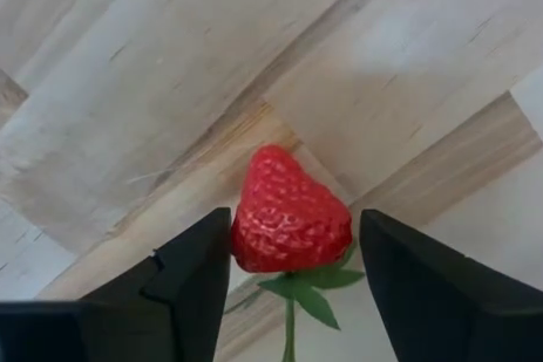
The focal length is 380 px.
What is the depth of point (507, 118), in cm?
12.4
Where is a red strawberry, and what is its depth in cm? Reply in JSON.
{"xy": [291, 236], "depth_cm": 10.1}
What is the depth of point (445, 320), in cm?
6.6
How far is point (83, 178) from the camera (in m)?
0.137
